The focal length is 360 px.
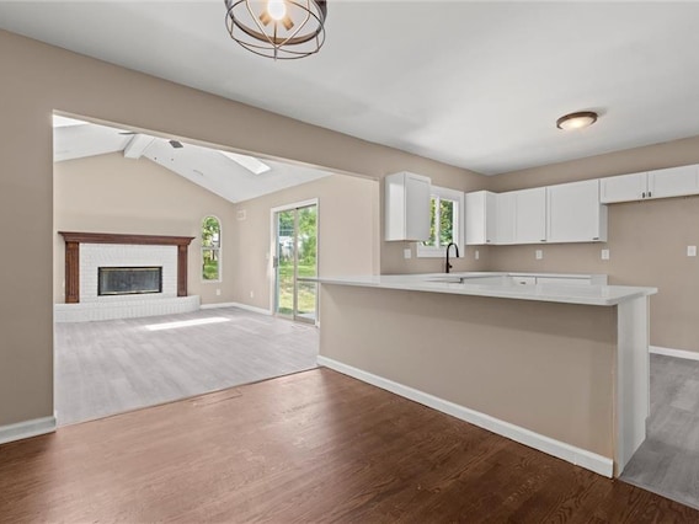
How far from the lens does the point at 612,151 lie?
14.8 ft

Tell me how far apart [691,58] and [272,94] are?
306cm

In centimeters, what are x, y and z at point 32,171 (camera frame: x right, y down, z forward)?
(-201, -57, 238)

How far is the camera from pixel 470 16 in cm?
206

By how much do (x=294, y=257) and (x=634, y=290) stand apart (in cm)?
560

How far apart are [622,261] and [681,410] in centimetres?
235

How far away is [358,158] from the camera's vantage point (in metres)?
4.16

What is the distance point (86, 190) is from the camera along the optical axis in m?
7.28

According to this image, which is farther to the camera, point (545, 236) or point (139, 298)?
point (139, 298)

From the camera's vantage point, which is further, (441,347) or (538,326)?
(441,347)

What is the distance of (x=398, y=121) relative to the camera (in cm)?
364

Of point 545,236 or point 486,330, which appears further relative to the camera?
point 545,236

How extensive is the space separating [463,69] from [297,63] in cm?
120

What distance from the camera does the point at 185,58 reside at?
2.58 metres

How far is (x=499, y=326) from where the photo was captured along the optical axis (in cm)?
235

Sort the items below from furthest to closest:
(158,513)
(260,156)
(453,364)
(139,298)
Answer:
(139,298)
(260,156)
(453,364)
(158,513)

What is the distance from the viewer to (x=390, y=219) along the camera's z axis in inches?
172

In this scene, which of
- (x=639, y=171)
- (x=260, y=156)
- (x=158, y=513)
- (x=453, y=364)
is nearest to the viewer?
(x=158, y=513)

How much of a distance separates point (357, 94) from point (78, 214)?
6757 mm

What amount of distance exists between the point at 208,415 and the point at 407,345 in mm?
1575

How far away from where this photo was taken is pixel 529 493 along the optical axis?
1.73 m

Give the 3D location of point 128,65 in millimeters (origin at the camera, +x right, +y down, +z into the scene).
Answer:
(-1593, -1418, 2689)

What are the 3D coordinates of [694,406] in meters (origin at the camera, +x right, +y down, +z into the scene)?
(2.62, 1.10, 2.69)
